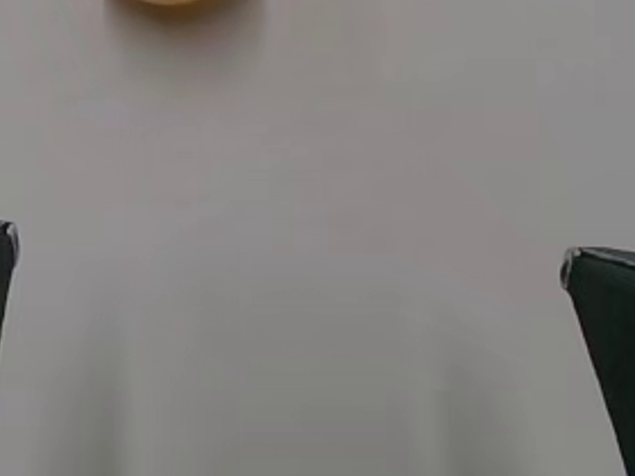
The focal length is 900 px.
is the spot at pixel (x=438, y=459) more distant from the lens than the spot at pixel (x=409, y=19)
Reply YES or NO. NO
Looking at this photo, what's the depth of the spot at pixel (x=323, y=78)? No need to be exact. 0.22 m from the camera.
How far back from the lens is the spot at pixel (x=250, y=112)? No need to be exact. I'd say 0.21 m.
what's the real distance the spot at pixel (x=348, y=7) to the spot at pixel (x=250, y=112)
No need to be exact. Roughly 0.04 m.
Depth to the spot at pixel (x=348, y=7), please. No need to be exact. Around 0.23 m.
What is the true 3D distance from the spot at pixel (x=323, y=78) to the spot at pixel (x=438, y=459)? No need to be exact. Roughly 0.09 m.
